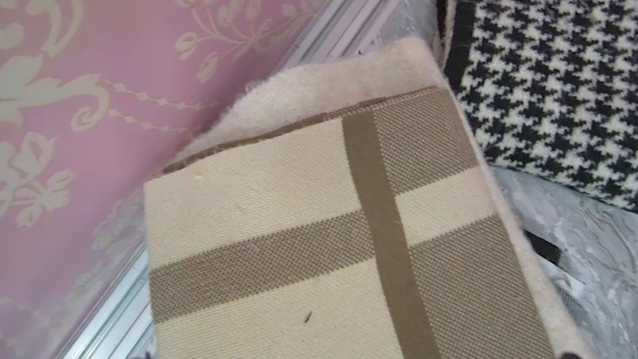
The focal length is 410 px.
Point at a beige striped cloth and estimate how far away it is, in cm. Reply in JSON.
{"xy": [355, 353], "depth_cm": 24.4}
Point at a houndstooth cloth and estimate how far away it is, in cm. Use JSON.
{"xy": [567, 50], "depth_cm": 34.1}
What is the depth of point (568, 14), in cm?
35.0
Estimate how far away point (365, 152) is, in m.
0.26
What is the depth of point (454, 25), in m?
0.33
